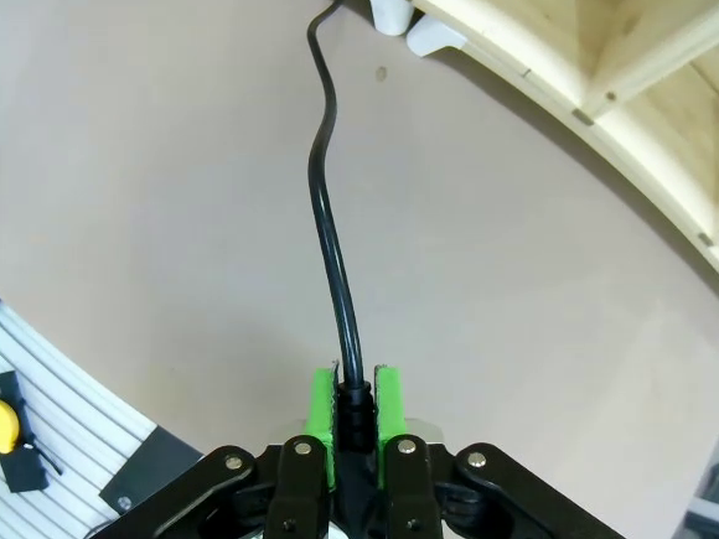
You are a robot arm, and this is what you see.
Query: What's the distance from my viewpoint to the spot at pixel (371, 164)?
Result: 14.6 inches
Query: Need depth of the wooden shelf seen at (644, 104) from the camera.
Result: 14.0 inches
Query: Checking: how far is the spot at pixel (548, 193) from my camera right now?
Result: 15.8 inches
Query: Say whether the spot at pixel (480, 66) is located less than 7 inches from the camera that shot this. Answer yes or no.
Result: no
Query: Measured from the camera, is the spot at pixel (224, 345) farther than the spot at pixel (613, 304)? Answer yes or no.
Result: no
